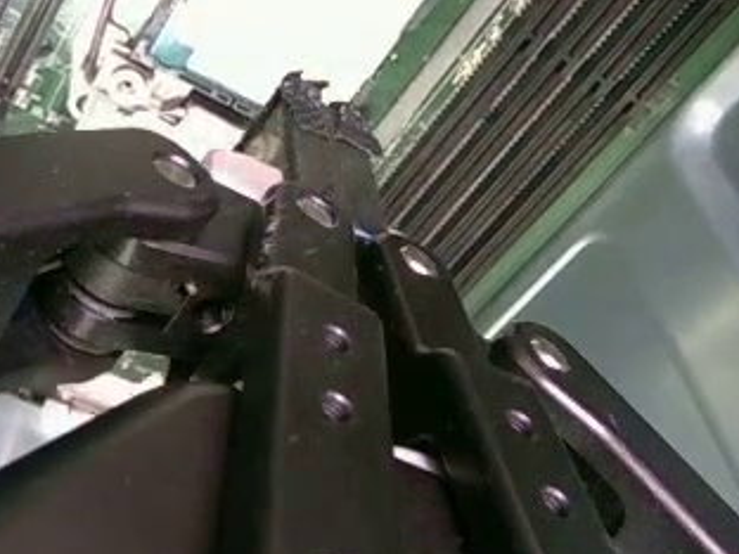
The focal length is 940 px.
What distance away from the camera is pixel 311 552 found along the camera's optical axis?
67mm

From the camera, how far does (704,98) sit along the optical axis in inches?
8.81

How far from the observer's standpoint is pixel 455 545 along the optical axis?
0.289ft

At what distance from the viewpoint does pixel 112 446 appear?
0.074 m

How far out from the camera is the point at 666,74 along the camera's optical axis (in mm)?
217

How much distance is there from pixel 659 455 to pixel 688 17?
0.127 metres

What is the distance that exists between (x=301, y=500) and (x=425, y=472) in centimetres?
2.7

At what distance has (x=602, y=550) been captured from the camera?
0.088 m

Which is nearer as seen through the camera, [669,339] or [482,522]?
[482,522]

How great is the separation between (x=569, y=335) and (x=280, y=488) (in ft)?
0.557

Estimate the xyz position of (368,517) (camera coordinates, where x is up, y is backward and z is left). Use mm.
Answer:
(-18, -74, 0)

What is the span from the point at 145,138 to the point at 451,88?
11.7 centimetres

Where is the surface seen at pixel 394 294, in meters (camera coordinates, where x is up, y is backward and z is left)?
(-0.002, -0.120, -0.003)

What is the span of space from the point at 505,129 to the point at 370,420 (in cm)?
14.8

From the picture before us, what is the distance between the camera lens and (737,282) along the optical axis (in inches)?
7.76

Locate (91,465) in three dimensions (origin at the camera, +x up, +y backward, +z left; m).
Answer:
(-0.014, -0.071, 0.021)

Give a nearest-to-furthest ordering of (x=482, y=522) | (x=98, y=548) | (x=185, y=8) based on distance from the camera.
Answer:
(x=98, y=548) < (x=482, y=522) < (x=185, y=8)

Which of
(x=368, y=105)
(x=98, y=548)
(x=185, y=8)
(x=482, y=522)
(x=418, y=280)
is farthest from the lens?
(x=368, y=105)

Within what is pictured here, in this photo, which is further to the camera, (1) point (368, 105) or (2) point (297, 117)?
(1) point (368, 105)

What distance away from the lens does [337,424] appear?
0.082 metres

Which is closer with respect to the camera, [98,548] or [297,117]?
[98,548]

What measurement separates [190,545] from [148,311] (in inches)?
1.71

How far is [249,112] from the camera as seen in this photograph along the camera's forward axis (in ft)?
0.693
